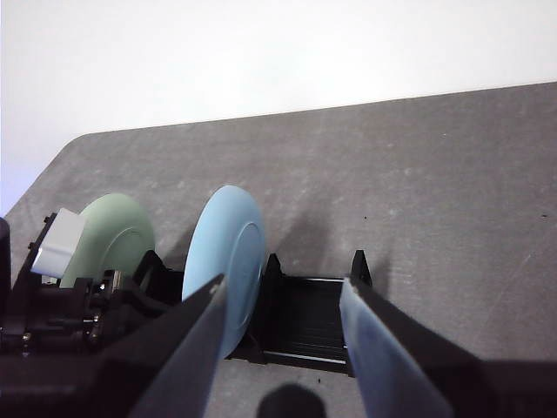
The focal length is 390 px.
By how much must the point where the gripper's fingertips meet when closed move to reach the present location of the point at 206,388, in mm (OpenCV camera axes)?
(-22, 24, -25)

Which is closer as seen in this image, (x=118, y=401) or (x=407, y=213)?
(x=118, y=401)

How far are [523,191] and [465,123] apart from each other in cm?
16.8

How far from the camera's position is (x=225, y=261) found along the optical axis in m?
0.355

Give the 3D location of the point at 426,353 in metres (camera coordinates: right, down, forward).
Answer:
(0.029, 0.030, 0.082)

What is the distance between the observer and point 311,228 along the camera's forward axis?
60.1 cm

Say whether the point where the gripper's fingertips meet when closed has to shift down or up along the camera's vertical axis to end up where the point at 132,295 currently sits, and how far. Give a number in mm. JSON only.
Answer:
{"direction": "down", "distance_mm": 51}

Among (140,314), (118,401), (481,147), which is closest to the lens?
(118,401)

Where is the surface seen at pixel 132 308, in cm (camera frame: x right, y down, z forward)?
(-13.3, 8.8, 34.2)

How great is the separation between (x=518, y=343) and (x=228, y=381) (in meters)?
0.328

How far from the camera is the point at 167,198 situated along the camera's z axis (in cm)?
75.3

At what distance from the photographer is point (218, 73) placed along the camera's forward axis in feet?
2.643

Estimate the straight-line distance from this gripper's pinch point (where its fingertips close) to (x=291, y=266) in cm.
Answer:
43.6

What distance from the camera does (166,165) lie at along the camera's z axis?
0.829 m

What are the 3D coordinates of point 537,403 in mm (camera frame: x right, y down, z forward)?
(34, 27, 53)

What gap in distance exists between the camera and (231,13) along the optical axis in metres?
0.705

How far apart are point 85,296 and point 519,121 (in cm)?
64.1

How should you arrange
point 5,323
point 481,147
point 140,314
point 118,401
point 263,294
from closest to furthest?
point 118,401, point 5,323, point 140,314, point 263,294, point 481,147

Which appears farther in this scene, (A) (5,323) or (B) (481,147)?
(B) (481,147)

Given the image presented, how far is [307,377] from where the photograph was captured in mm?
456

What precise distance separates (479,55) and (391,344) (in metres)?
0.705

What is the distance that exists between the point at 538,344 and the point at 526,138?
32.4 centimetres

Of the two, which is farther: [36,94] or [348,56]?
[36,94]

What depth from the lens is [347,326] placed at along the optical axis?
121 millimetres

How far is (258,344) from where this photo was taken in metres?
0.459

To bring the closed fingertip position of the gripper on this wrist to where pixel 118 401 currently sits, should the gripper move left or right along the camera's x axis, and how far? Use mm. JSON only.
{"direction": "left", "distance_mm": 26}

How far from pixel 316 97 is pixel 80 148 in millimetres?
611
